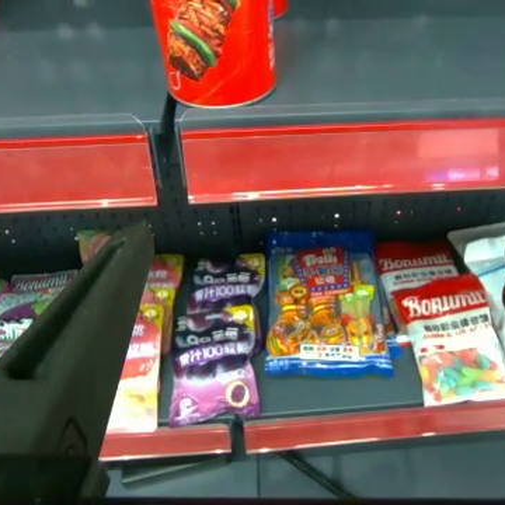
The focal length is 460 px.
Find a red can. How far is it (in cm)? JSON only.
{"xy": [216, 32], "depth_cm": 22.5}
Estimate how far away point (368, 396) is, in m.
0.565
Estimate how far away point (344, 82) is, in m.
0.275
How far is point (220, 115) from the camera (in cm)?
24.8
